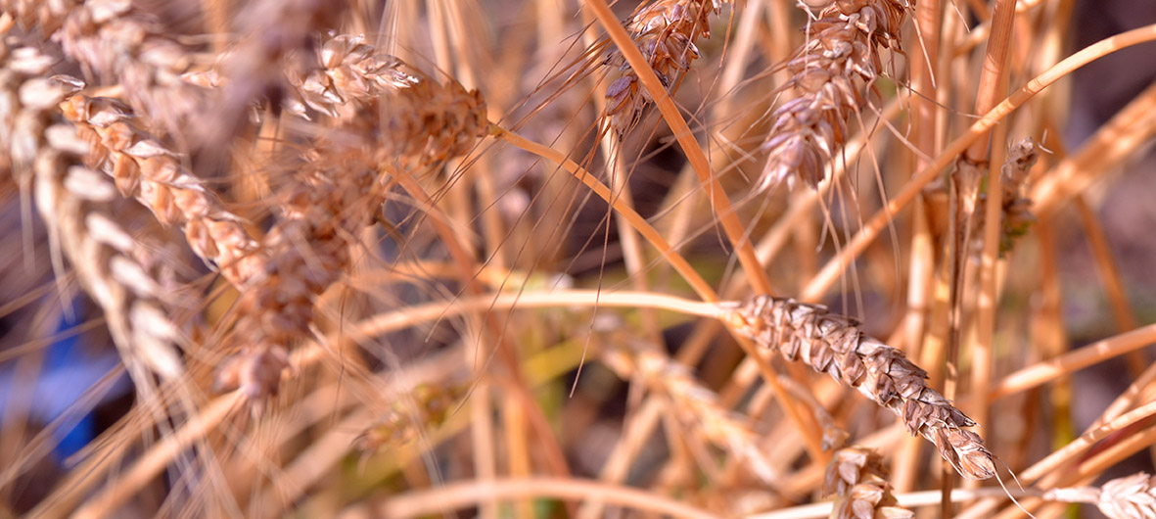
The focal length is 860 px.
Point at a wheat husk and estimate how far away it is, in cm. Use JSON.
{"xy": [863, 372], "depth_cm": 21.2}
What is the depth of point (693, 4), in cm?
21.6
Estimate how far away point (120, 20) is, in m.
0.224
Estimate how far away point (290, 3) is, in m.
0.153
